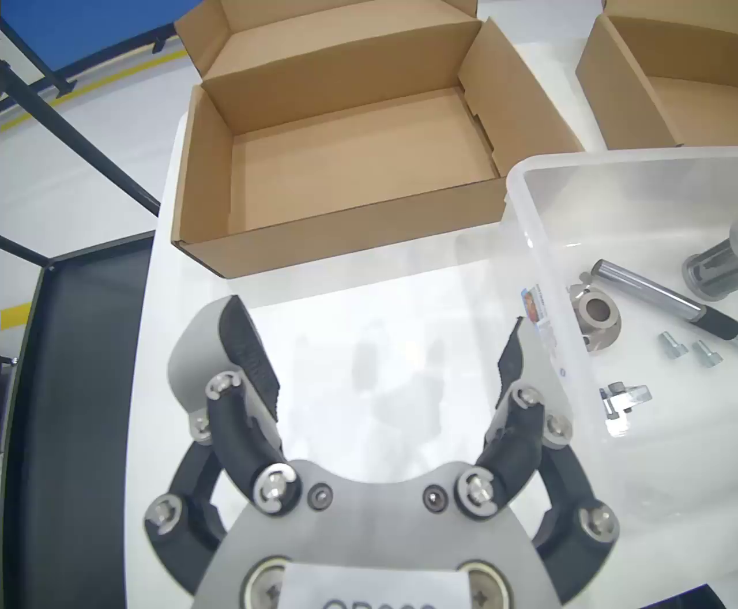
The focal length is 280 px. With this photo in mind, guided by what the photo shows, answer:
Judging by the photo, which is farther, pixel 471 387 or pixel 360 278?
pixel 360 278

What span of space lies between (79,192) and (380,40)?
1708mm

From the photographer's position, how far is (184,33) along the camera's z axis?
10.30 inches

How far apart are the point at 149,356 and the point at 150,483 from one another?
0.356 ft

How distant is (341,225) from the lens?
0.225 m

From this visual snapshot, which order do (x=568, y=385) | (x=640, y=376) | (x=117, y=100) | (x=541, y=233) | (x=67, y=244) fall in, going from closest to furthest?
(x=568, y=385)
(x=541, y=233)
(x=640, y=376)
(x=67, y=244)
(x=117, y=100)

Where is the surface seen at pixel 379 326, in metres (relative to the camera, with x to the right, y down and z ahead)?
(0.011, 0.017, 0.240)

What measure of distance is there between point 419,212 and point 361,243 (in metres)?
0.058

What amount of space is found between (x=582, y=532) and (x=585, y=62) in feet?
1.560

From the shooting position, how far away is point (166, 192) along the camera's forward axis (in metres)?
0.317

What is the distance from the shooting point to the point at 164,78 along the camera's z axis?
4.599ft

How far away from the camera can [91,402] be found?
43.8cm

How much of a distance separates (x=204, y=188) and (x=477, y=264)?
26.0 centimetres

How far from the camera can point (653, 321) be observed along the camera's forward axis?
217 mm

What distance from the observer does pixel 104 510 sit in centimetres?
37.4

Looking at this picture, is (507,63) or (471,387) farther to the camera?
(507,63)

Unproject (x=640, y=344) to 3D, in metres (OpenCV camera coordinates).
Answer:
(0.225, 0.032, 0.213)

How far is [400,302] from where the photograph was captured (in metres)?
0.245

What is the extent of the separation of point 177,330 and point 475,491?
285 mm

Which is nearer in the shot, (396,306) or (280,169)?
(396,306)

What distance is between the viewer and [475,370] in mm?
220

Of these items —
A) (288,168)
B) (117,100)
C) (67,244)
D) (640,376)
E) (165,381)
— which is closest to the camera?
(640,376)

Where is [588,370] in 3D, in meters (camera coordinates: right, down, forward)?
(0.107, 0.031, 0.129)
